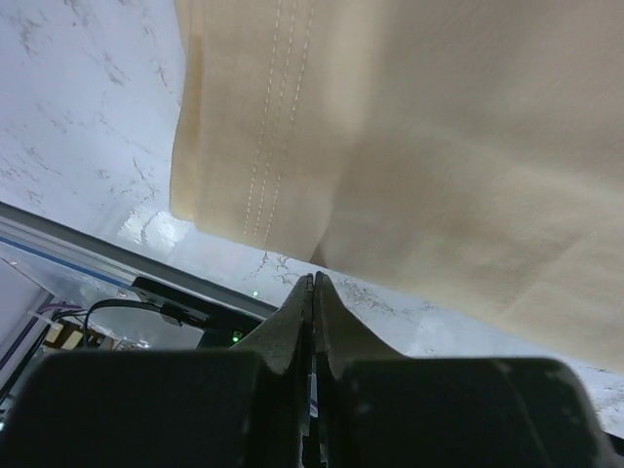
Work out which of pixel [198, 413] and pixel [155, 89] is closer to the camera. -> pixel [198, 413]
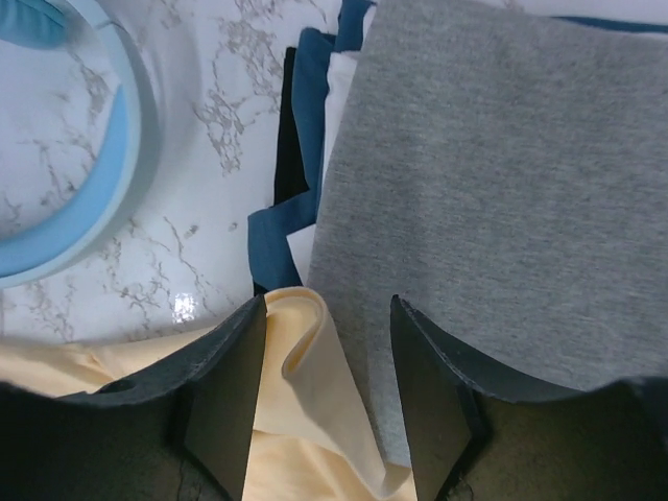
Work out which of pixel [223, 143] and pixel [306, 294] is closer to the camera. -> pixel [306, 294]
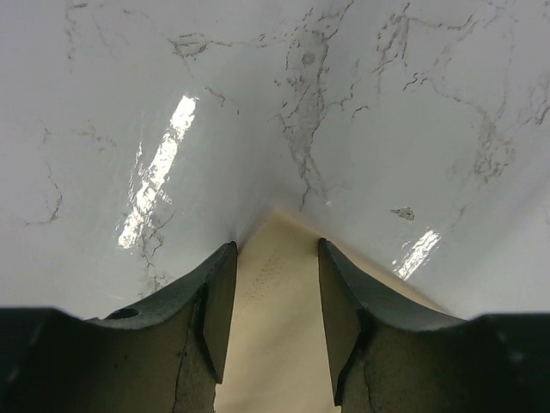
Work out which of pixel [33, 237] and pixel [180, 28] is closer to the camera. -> pixel [180, 28]
